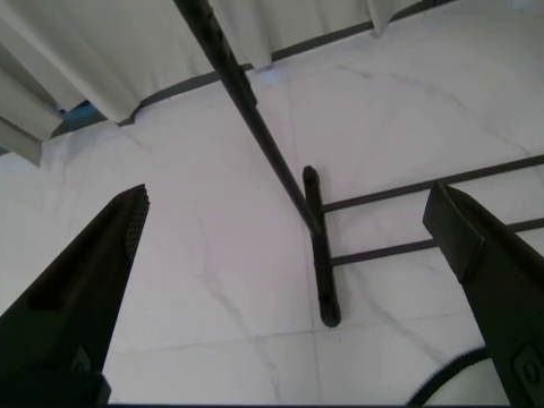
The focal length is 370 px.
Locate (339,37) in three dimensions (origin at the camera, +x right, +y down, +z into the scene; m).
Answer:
(0.218, -0.542, 1.210)

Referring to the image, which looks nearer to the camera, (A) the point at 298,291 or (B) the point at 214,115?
(A) the point at 298,291

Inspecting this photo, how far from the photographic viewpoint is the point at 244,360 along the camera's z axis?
32.11 inches

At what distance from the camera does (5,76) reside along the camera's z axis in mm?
1223

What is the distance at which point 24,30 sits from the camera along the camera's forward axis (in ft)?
3.380

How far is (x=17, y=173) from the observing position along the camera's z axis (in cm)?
146.2

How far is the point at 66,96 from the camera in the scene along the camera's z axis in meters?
1.346

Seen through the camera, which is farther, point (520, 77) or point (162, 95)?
point (162, 95)

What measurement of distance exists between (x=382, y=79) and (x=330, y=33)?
0.875ft

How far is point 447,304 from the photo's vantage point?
740 millimetres

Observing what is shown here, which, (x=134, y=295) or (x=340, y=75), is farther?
(x=340, y=75)

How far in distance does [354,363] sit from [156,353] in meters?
0.476

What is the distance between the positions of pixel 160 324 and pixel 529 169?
3.064 ft

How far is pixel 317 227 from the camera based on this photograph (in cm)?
83.4

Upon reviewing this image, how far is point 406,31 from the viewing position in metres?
1.135

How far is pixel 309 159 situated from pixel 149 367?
676 mm

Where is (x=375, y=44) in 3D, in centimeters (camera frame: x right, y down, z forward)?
(31.9, -49.3, 115.0)

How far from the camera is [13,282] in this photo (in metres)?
1.171

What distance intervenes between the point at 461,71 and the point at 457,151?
260 mm

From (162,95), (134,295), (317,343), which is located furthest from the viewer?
(162,95)

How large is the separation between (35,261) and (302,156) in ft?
3.081

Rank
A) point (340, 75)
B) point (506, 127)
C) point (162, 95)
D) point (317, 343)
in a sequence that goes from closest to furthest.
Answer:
point (317, 343) < point (506, 127) < point (340, 75) < point (162, 95)

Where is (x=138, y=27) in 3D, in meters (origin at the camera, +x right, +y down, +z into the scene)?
(-0.437, -0.578, 1.186)
